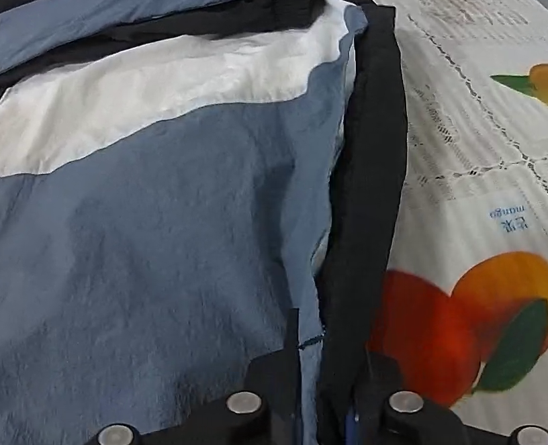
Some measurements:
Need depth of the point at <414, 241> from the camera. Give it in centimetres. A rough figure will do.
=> The depth is 14 centimetres.
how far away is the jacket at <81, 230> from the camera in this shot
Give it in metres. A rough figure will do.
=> About 0.15 metres from the camera.
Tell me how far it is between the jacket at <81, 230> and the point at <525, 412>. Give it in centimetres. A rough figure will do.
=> approx 17 centimetres
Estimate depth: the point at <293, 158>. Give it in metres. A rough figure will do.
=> Looks like 0.16 metres.
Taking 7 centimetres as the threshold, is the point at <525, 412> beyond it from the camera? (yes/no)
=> yes
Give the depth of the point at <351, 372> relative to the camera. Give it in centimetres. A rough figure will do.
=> Somewhere near 9 centimetres.
